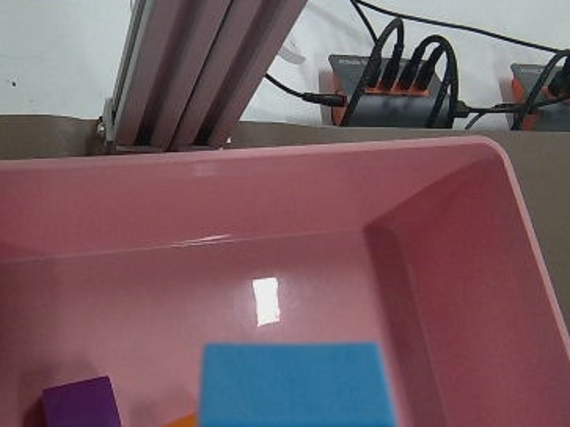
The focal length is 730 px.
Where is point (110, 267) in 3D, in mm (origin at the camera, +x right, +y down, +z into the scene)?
(-92, 29, 381)

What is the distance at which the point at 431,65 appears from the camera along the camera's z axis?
582 millimetres

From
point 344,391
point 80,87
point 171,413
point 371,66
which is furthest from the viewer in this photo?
point 80,87

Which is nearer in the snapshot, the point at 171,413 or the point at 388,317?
the point at 171,413

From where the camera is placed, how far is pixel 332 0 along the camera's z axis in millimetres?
644

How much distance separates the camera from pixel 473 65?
66.9 centimetres

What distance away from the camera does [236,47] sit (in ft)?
1.025

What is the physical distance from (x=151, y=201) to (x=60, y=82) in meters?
0.237

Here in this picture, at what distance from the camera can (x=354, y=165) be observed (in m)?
0.351

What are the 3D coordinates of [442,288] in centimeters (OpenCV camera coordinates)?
(8.6, 4.1, 41.3)

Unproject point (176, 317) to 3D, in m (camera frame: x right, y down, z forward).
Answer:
(-0.057, 0.055, 0.382)

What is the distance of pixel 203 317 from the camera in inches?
15.25

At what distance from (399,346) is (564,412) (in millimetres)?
103

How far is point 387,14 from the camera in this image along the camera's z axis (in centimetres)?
65.8

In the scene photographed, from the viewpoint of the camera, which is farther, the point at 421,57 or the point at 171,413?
the point at 421,57

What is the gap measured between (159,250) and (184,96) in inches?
3.63

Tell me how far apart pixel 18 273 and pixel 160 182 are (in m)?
0.101

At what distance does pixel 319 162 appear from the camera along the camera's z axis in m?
0.340

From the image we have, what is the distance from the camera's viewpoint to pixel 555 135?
52.2cm

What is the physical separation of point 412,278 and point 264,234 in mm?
93

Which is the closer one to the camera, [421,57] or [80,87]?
[80,87]

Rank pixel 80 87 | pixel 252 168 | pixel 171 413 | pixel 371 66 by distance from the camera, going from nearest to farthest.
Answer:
1. pixel 252 168
2. pixel 171 413
3. pixel 371 66
4. pixel 80 87

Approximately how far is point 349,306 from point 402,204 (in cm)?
6.5
